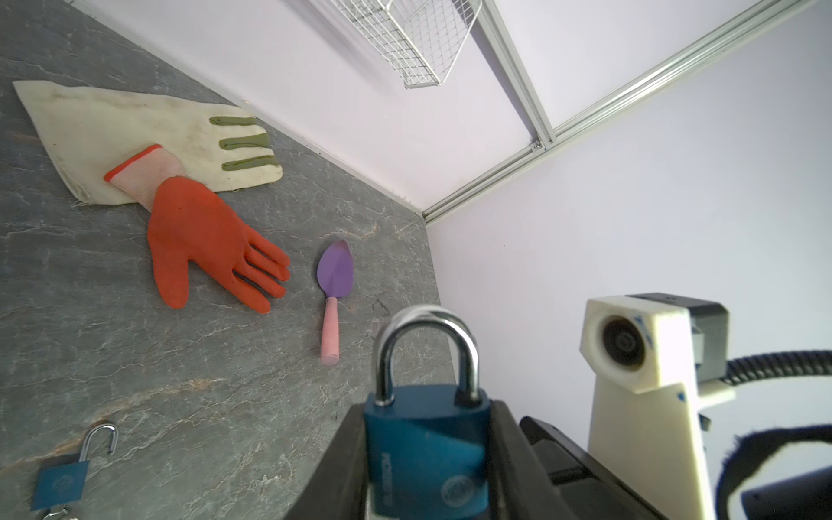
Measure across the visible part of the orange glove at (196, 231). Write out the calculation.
True size ≈ 11.5 cm
Edge pixels: (155, 279), (223, 202)
Size in the image = √((223 − 155)² + (279 − 202)²) = 103 px
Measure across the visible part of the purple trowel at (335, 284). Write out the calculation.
True size ≈ 20.0 cm
Edge pixels: (335, 242), (335, 362)
Size in the image = 362 − 242 = 120 px
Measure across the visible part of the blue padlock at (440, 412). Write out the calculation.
True size ≈ 3.5 cm
Edge pixels: (364, 412), (489, 412)
Size in the image = 489 − 364 = 125 px
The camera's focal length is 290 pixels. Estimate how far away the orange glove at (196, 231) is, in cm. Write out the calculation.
Distance = focal length × true size ÷ size in the image = 290 × 11.5 ÷ 103 = 32.4 cm
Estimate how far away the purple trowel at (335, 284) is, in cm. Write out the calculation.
Distance = focal length × true size ÷ size in the image = 290 × 20.0 ÷ 120 = 48.3 cm
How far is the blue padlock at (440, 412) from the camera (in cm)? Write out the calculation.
Distance = focal length × true size ÷ size in the image = 290 × 3.5 ÷ 125 = 8.1 cm
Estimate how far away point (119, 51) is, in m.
0.37
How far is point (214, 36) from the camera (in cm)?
43.1
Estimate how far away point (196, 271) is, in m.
0.35
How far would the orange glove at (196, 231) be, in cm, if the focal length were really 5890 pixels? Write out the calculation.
Distance = focal length × true size ÷ size in the image = 5890 × 11.5 ÷ 103 = 657.6 cm
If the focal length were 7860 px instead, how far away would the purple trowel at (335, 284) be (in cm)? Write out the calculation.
Distance = focal length × true size ÷ size in the image = 7860 × 20.0 ÷ 120 = 1310.0 cm
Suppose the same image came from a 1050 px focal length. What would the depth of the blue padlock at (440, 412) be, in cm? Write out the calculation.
Distance = focal length × true size ÷ size in the image = 1050 × 3.5 ÷ 125 = 29.4 cm
